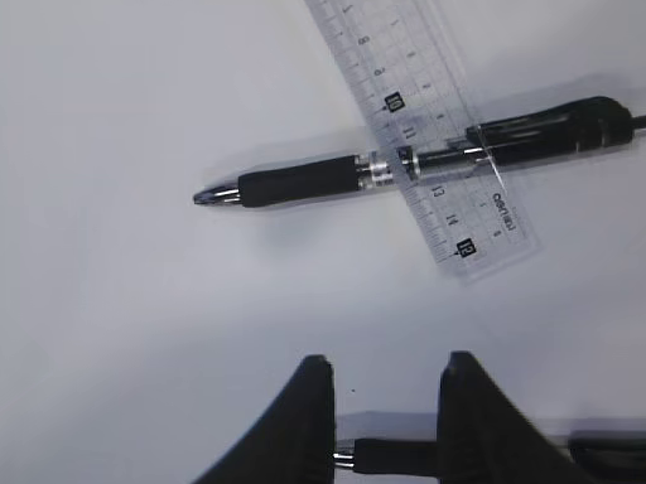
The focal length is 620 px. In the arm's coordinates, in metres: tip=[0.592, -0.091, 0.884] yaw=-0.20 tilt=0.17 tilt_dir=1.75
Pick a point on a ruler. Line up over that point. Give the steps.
Ruler: at (379, 22)
Going straight down, the gripper lands at: (393, 248)
Gap right in the picture ≈ -0.005 m
Gap up in the picture ≈ 0.072 m
Picture right, in the arm's axes = (cos(yaw), sin(yaw)) = (cos(-0.20), sin(-0.20)) = (0.980, -0.199)
Picture up, in the arm's axes = (-sin(yaw), cos(yaw)) = (0.199, 0.980)
Move = gap right × picture right + gap up × picture up = -0.005 × (0.980, -0.199) + 0.072 × (0.199, 0.980) = (0.009, 0.072) m
Goal = tip + move = (0.592, -0.091) + (0.009, 0.072) = (0.601, -0.019) m
Length of the move = √(0.009² + 0.072²) = 0.073 m
Lined up already (within 0.02 m)? 0.073 ≥ 0.02, so no
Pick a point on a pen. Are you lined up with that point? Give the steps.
Pen: at (594, 122)
Going straight down, the gripper lands at: (393, 248)
Gap right in the picture ≈ 0.061 m
Gap up in the picture ≈ 0.042 m
Picture right, in the arm's axes = (cos(yaw), sin(yaw)) = (cos(-0.20), sin(-0.20)) = (0.980, -0.199)
Picture up, in the arm's axes = (-sin(yaw), cos(yaw)) = (0.199, 0.980)
Move = gap right × picture right + gap up × picture up = 0.061 × (0.980, -0.199) + 0.042 × (0.199, 0.980) = (0.068, 0.029) m
Goal = tip + move = (0.592, -0.091) + (0.068, 0.029) = (0.660, -0.062) m
Length of the move = √(0.068² + 0.029²) = 0.074 m
Lined up (within 0.02 m)? 0.074 ≥ 0.02, so no
